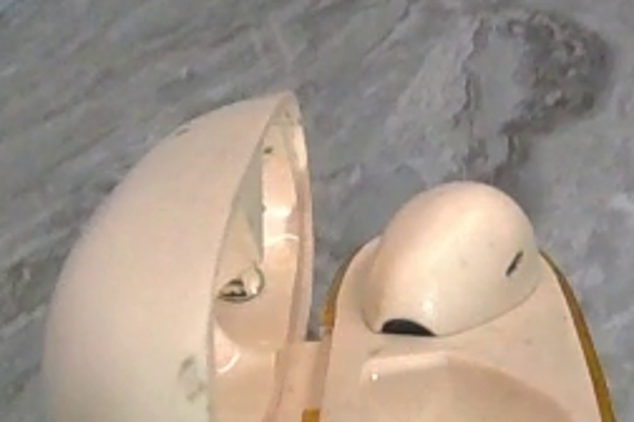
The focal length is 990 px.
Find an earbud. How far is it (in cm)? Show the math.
Pixel: (459, 262)
Opposite edges: (367, 283), (531, 236)
Size in the image = sqrt((531 - 367)**2 + (283 - 236)**2) = 171 px
Physical size ~ 1.5 cm
Depth = focal length * physical size / size in the image = 990 * 1.5 / 171 = 8.7 cm
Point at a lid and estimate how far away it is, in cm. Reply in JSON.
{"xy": [177, 315], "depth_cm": 5.8}
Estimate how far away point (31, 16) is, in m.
0.655
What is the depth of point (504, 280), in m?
0.085
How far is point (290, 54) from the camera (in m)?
0.560
